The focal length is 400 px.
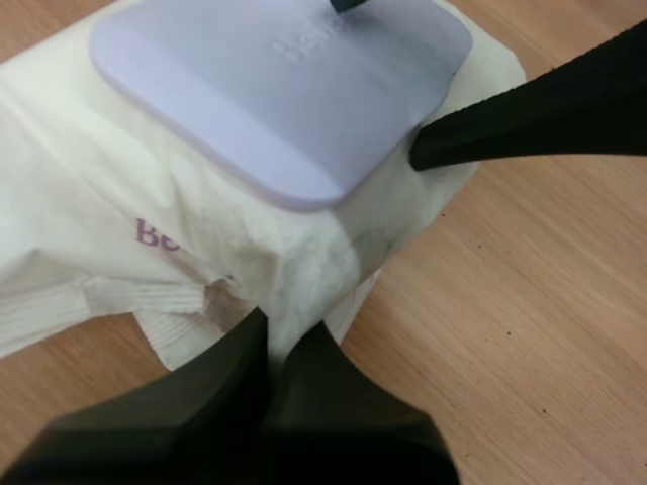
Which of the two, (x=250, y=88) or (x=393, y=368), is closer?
(x=250, y=88)

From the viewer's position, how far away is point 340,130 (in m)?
0.098

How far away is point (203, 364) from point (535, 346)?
0.513 feet

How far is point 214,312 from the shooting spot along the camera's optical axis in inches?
5.08

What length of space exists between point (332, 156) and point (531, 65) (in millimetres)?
271

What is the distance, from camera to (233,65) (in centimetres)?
9.8

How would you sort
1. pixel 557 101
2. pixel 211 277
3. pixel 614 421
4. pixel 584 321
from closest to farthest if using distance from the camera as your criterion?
1. pixel 557 101
2. pixel 211 277
3. pixel 614 421
4. pixel 584 321

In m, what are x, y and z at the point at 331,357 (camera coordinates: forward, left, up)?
(0.090, 0.000, -0.027)

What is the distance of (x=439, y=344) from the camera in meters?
0.165

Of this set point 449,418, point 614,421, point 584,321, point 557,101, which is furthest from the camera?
point 584,321

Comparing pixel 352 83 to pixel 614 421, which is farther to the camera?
pixel 614 421

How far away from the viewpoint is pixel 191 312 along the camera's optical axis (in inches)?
5.03

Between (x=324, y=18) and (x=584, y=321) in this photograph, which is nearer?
(x=324, y=18)

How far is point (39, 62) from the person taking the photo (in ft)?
0.322

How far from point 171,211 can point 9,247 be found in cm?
4.4

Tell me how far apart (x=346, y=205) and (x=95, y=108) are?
0.065 m

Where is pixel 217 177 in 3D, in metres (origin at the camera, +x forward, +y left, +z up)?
(0.090, 0.026, 0.015)

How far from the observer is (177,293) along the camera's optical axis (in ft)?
0.392

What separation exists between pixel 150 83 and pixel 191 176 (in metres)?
0.023

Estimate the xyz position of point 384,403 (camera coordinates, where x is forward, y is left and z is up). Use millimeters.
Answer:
(65, -9, -27)

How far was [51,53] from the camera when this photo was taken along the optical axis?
10.0 centimetres

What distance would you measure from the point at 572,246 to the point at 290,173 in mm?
194

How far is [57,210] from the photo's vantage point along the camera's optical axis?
0.328ft
